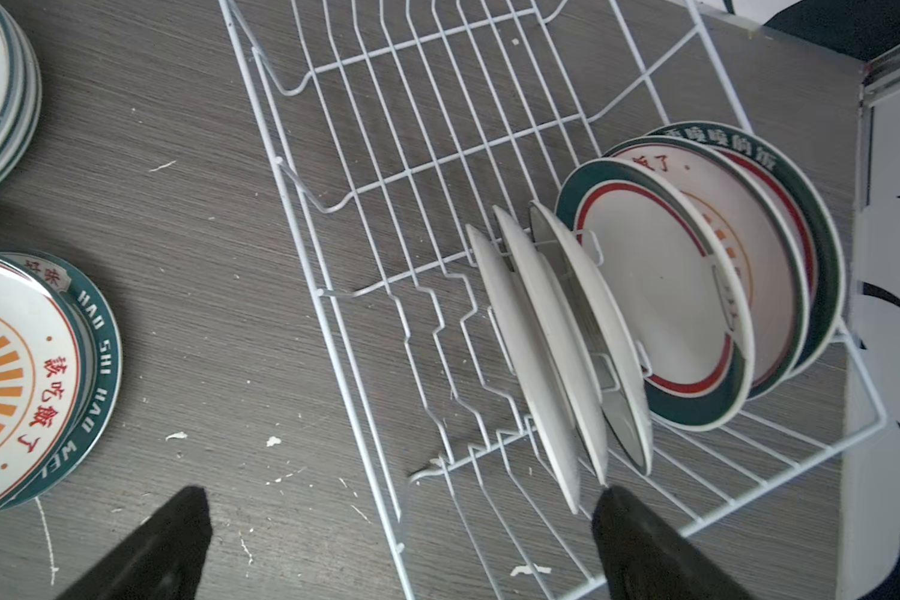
### How much more forward travel do the fingers need to be level with the dish rack at (x=373, y=63)? Reply in plain English.
The forward offset of the dish rack at (x=373, y=63) from the gripper's fingertips along the approach axis is 370 mm.

### What horizontal-and-vertical displacement aligns the gripper with the dish rack at (x=373, y=63)? Reply in plain English.
Pointing the fingers straight at the dish rack at (x=373, y=63) calls for a shift of 40 mm left and 84 mm up.

